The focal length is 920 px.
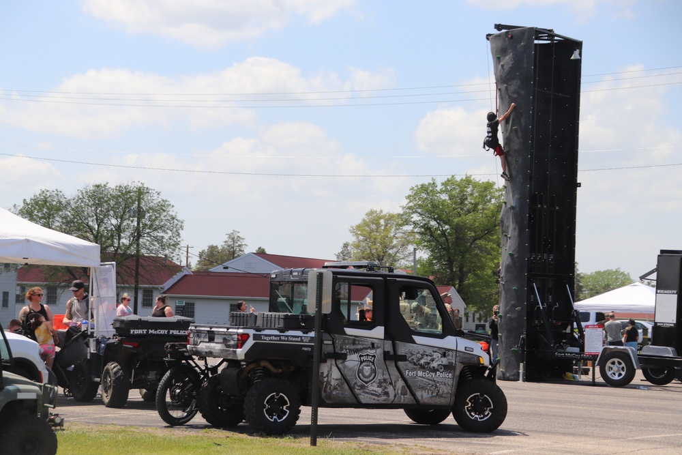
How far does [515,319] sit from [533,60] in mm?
6726

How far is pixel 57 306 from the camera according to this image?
75688 millimetres

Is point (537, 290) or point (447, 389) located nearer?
point (447, 389)

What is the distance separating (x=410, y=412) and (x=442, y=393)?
129cm

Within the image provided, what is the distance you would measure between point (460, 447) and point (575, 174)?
15.2 meters

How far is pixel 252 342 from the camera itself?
1130 cm

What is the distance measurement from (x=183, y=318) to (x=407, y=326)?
168 inches

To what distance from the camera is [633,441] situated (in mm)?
11797

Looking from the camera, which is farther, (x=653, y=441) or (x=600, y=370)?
(x=600, y=370)

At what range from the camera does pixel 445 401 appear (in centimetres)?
1226

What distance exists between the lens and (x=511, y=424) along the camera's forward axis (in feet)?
44.2

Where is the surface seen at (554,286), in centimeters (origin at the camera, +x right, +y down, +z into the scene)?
(571, 159, 2467)

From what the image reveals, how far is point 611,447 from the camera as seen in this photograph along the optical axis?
36.4 feet

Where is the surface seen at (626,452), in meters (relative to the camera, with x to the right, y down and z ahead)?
(3.31, 2.61, 10.71)

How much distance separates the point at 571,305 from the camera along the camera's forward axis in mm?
24422

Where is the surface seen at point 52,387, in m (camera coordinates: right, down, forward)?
(-2.63, 1.46, 8.41)

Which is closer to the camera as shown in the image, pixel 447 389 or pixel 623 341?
pixel 447 389

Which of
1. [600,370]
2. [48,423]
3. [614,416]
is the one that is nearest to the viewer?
[48,423]

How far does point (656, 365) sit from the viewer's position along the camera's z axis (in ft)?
72.7

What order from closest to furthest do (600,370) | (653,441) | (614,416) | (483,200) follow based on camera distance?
(653,441)
(614,416)
(600,370)
(483,200)

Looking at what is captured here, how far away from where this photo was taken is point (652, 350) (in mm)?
22422

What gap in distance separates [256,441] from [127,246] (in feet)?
204

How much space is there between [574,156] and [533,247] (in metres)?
2.80
